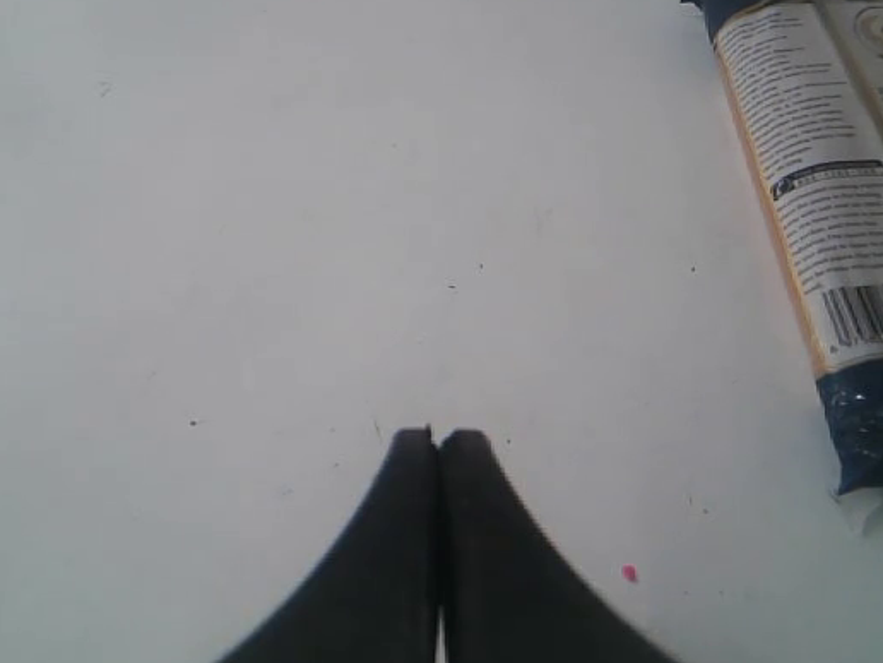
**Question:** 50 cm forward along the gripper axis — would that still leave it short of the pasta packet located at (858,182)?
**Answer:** no

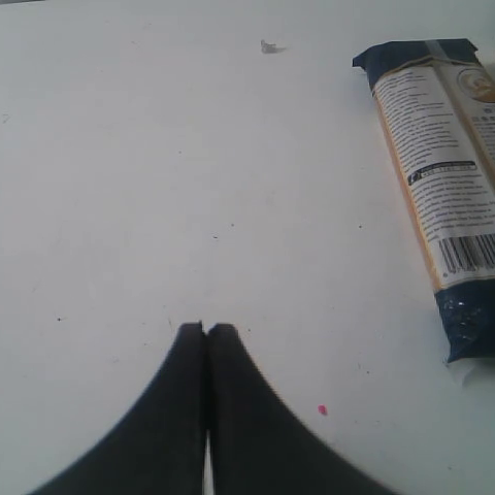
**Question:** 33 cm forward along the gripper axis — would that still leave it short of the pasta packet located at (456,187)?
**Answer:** no

